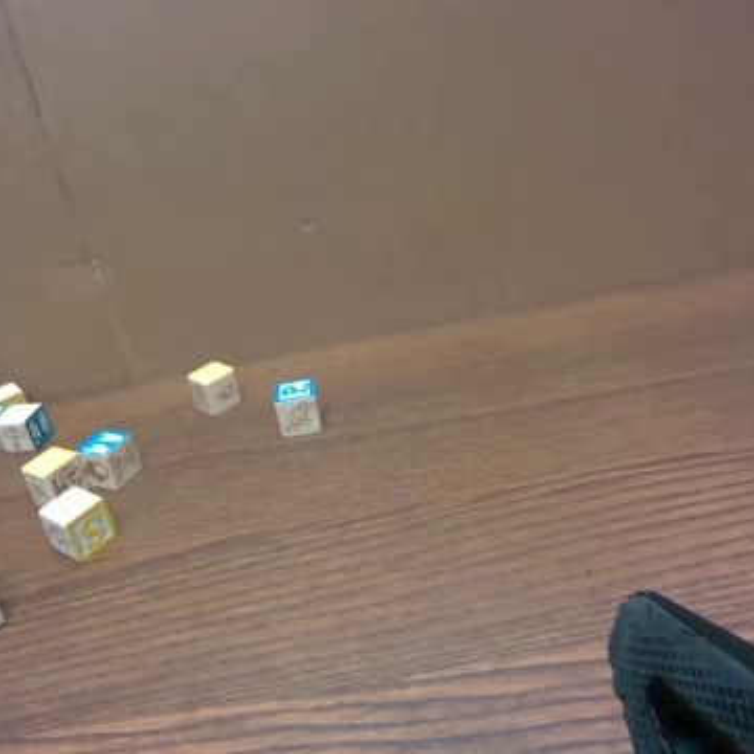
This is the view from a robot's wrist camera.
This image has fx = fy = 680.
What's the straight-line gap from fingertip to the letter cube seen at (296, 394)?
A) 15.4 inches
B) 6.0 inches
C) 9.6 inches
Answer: A) 15.4 inches
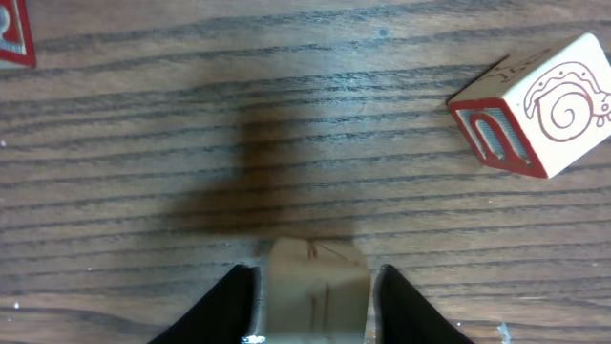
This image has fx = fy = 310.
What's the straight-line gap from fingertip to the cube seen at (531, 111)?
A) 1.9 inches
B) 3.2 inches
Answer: B) 3.2 inches
